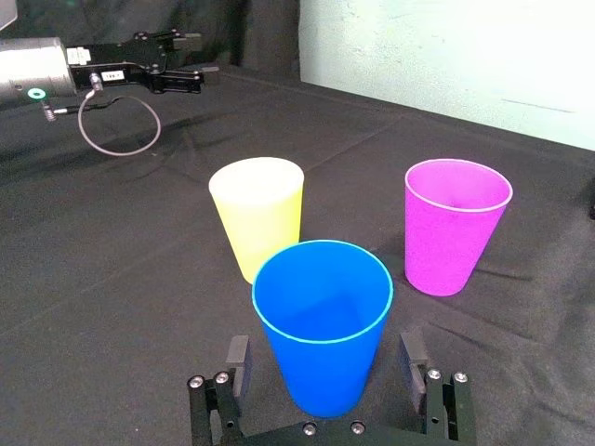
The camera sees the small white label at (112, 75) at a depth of 0.385 metres.
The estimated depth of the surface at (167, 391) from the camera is 0.217 metres.
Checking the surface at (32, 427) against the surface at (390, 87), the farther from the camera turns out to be the surface at (390, 87).
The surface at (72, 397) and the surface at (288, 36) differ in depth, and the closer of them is the surface at (72, 397).
